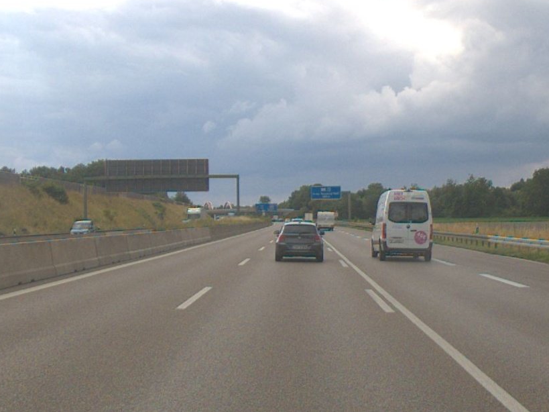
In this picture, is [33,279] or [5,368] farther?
[33,279]

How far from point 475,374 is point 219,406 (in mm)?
3329

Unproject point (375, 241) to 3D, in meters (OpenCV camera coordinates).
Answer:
(4.15, 1.41, 44.53)

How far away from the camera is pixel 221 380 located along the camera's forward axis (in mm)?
10627

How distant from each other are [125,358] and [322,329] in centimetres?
430

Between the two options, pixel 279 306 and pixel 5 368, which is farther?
pixel 279 306

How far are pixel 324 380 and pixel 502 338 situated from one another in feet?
16.6

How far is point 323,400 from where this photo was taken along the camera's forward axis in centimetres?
968

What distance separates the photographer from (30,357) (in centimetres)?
1248

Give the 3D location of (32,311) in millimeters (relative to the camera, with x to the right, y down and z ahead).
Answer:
(-4089, 1706, 18522)

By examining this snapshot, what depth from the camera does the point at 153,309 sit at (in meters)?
19.2

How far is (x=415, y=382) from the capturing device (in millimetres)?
10566

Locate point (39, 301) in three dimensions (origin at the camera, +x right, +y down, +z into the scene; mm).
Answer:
(-4481, 1749, 20919)

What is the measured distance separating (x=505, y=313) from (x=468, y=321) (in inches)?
69.0

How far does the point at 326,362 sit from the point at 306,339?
2.31m

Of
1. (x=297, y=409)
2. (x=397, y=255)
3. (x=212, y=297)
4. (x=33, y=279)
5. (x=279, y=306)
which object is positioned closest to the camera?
(x=297, y=409)

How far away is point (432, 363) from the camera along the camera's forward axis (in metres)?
12.1

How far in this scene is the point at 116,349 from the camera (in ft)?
43.1

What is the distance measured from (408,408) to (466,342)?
17.5ft

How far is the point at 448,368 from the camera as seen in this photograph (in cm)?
1163

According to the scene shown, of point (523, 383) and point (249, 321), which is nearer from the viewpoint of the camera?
point (523, 383)

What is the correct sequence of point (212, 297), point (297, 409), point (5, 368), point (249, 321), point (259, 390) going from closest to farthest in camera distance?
point (297, 409), point (259, 390), point (5, 368), point (249, 321), point (212, 297)

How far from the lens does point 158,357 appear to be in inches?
487
